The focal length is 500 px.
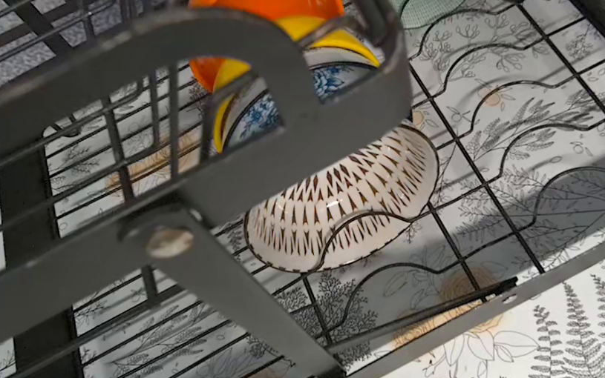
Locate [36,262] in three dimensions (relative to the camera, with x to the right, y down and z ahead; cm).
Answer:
(-4.4, 1.1, 8.8)

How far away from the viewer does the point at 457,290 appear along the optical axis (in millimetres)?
302

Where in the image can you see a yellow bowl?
(294, 29)

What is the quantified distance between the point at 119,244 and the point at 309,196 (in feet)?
0.757

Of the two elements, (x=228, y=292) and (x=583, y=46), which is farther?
(x=583, y=46)

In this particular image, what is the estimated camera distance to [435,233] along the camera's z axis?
31.9cm

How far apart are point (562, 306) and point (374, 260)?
11.5 cm

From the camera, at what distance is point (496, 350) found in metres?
0.288

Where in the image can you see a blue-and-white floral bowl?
(258, 115)

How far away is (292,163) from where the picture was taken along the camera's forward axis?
0.299ft

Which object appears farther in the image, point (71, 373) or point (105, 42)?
point (71, 373)

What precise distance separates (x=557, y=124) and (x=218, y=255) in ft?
0.980

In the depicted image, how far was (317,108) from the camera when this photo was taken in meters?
0.083

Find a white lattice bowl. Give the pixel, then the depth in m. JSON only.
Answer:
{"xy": [342, 208], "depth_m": 0.321}

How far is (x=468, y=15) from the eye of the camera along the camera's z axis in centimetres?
37.4

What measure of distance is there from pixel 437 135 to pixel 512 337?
0.437 feet

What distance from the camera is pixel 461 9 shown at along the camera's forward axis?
1.232 ft

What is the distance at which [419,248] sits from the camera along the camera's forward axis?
0.318 metres

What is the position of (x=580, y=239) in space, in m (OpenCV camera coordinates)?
(0.172, 0.029, 0.296)

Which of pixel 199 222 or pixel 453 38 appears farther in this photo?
pixel 453 38
